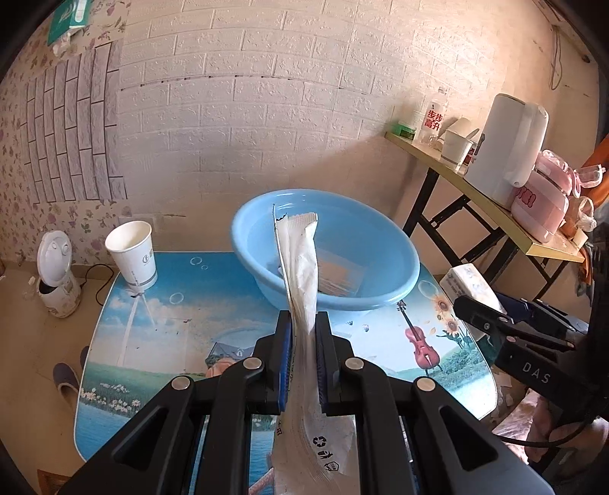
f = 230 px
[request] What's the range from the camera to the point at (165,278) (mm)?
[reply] Estimated at 316 mm.
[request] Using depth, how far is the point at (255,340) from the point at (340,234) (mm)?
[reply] Best guess: 235 mm.
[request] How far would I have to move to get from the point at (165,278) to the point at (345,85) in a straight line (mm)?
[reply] Straight line: 679 mm.
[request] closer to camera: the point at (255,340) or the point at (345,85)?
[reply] It looks like the point at (255,340) is nearer.
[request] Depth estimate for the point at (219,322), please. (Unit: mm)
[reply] I'd estimate 280 mm.
